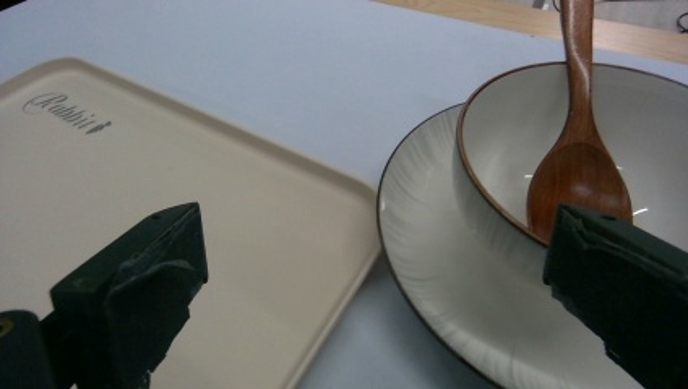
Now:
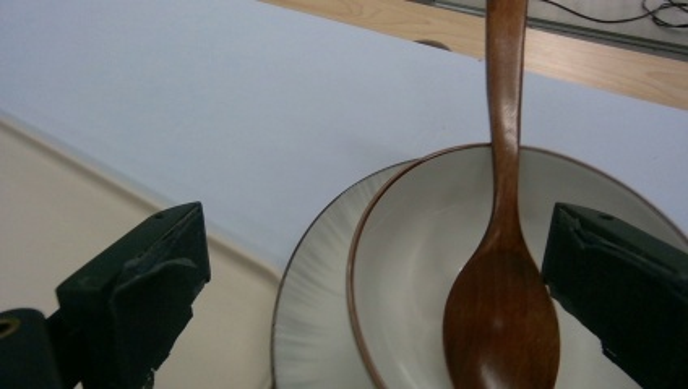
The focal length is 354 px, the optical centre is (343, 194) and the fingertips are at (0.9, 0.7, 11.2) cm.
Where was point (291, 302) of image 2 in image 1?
[390, 199]
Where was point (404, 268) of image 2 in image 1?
[485, 173]
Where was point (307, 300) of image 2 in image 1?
[399, 202]
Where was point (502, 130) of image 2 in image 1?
[575, 52]
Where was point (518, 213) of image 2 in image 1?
[592, 112]
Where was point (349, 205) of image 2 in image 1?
[430, 131]
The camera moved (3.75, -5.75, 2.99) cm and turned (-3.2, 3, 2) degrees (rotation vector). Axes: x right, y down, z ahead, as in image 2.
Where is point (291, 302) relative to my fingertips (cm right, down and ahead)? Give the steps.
Match in image 1: (390, 199)
Lens distortion: small
Without the rotation = (390, 199) rotated by (3.2, -3, -2) degrees = (371, 178)
Shift in y = 178 - 302 = -124 px
Pixels from centre = 178 - 194 = -16 px
Depth = (focal length * move down - pixels from centre * move ahead) / shift = (354 * (-5.75) - (-16) * 2.99) / (-124) = (-2035.5 - (-47.84)) / (-124) = -1987.66 / (-124) = 16.0 cm
Right of the camera = (x - centre x) * depth / focal length = (291 - 343) * 16.0 / 354 = -2.4 cm
Down from the camera = (y - centre y) * depth / focal length = (302 - 194) * 16.0 / 354 = 4.9 cm
From the fingertips = (right, down, depth) - fingertips = (-2.4, 4.9, 16.0) - (0.9, 0.7, 11.2) = (-3.3, 4.2, 4.8) cm
If I closed now, would that point be between the fingertips? no
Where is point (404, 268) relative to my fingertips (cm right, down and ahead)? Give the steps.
Match in image 1: (485, 173)
Lens distortion: small
Without the rotation = (485, 173) rotated by (3.2, -3, -2) degrees = (463, 149)
Shift in y = 149 - 268 = -119 px
Pixels from centre = 149 - 194 = -45 px
Depth = (focal length * move down - pixels from centre * move ahead) / shift = (354 * (-5.75) - (-45) * 2.99) / (-119) = (-2035.5 - (-134.55)) / (-119) = -1900.95 / (-119) = 16.0 cm
Right of the camera = (x - centre x) * depth / focal length = (404 - 343) * 16.0 / 354 = 2.8 cm
Down from the camera = (y - centre y) * depth / focal length = (268 - 194) * 16.0 / 354 = 3.3 cm
From the fingertips = (right, down, depth) - fingertips = (2.8, 3.3, 16.0) - (0.9, 0.7, 11.2) = (1.9, 2.6, 4.8) cm
If I closed now, would that point be between the fingertips? no
